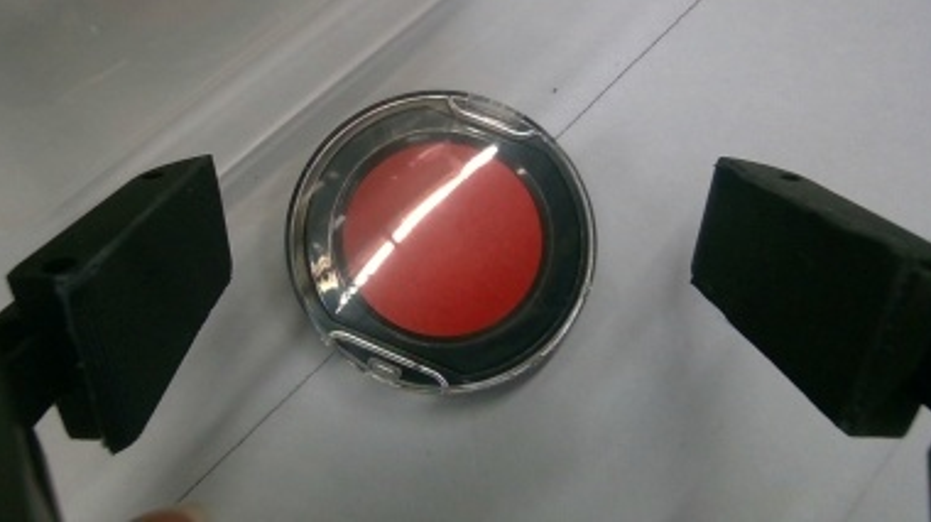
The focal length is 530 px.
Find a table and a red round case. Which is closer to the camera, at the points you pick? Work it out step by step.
Table: at (765, 69), depth ≈ 13.0 cm
Red round case: at (439, 238), depth ≈ 10.9 cm
Depths: 10.9 < 13.0
Closer: red round case
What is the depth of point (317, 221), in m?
0.110
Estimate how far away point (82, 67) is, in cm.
12.4
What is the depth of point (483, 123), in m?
0.115
